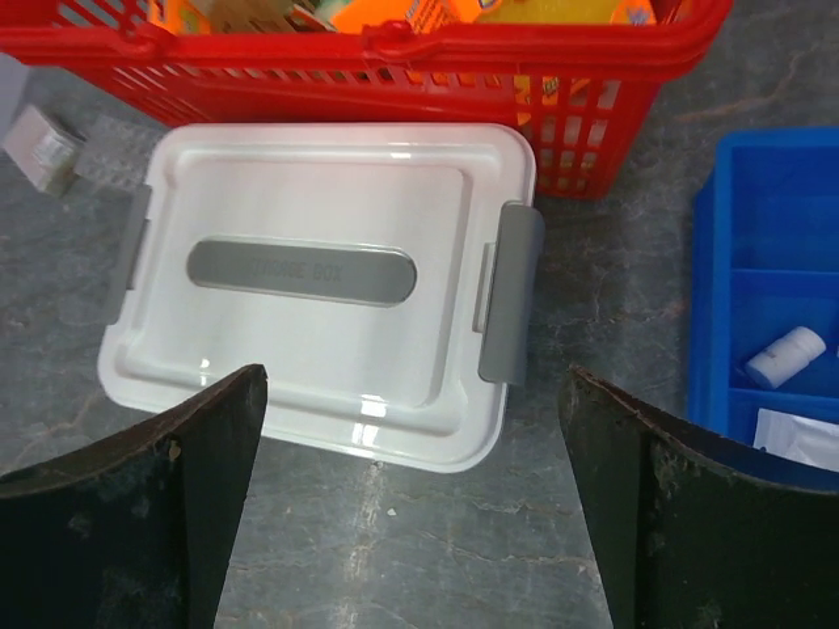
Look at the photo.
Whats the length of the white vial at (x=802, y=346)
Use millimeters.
52
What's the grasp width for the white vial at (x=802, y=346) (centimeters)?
2.5
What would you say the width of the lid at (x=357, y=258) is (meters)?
0.210
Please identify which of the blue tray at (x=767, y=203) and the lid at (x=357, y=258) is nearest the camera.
lid
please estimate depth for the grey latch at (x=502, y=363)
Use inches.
11.3
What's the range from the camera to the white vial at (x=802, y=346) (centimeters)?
35.6
